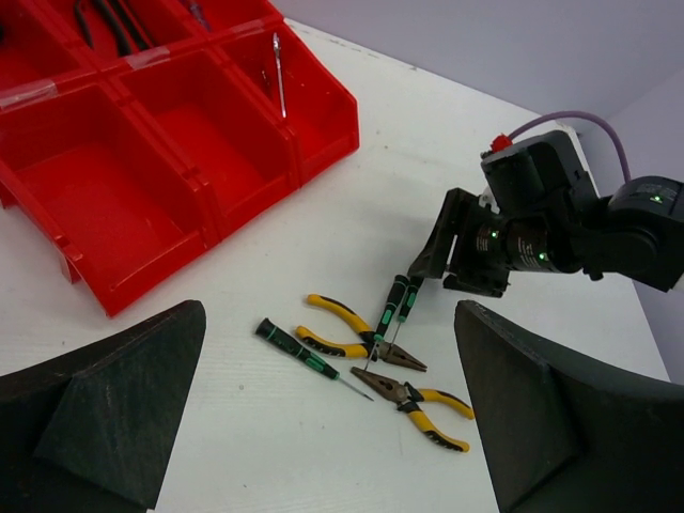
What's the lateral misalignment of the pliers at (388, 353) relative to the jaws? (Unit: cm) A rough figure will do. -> right by 6 cm
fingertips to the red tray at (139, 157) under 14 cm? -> nope
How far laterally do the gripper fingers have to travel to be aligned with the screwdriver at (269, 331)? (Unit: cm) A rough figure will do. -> left by 7 cm
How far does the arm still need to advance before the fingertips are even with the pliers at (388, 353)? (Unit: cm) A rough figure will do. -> 14 cm
